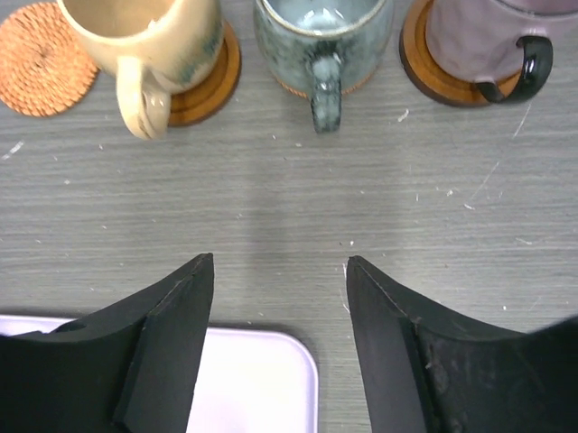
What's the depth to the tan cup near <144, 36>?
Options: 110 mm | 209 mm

209 mm

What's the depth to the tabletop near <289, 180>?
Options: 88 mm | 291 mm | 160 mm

291 mm

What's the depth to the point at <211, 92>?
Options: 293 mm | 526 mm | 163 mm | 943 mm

293 mm

